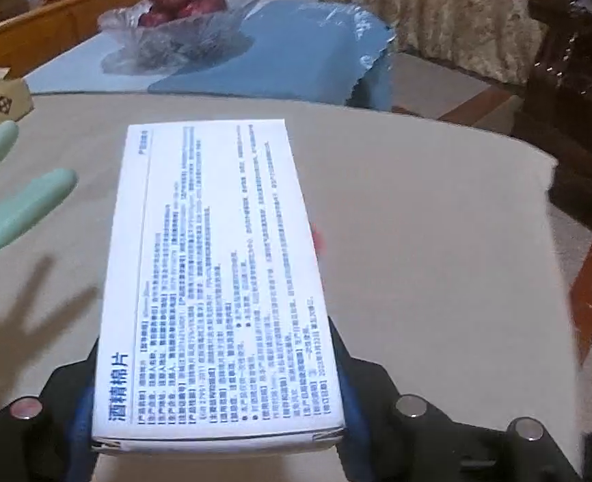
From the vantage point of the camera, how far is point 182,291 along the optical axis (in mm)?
98

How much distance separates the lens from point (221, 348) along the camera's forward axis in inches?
3.58

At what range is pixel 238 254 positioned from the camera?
106 mm

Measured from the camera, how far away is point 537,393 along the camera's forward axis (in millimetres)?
208

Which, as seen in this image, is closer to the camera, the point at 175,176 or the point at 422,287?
the point at 175,176

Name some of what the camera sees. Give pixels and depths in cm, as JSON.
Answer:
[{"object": "white box", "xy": [218, 279], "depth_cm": 10.1}]

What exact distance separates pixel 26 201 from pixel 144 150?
83 mm

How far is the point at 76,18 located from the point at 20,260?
1136 mm

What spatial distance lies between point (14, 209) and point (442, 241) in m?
0.27

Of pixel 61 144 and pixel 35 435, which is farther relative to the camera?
pixel 61 144

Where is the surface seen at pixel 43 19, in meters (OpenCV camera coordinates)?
(-0.734, -0.671, 0.966)

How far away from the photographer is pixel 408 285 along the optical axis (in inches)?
10.67

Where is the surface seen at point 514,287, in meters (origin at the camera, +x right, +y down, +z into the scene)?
(0.155, 0.033, 0.266)

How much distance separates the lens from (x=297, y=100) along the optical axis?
1.593ft

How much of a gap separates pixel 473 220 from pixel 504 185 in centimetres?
6.8

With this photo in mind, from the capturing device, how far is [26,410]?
67mm

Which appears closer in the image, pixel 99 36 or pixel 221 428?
pixel 221 428

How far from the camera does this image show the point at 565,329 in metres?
0.24
